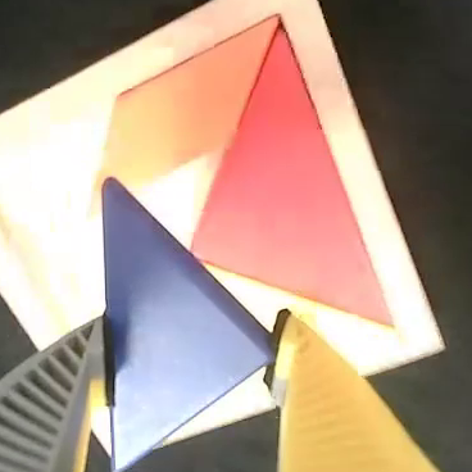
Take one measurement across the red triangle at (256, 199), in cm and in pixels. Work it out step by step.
Physical size ≈ 4.2 cm
Edge pixels: (200, 220), (337, 169)
Size in the image = √((337 − 200)² + (220 − 169)²) = 146 px
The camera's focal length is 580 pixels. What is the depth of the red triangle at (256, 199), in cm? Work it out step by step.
Depth = focal length × physical size / size in the image = 580 × 4.2 / 146 = 16.7 cm
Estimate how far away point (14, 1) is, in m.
0.16
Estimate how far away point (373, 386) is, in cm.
20.3
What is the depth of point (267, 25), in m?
0.15
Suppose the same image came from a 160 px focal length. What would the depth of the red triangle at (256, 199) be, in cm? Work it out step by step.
Depth = focal length × physical size / size in the image = 160 × 4.2 / 146 = 4.6 cm
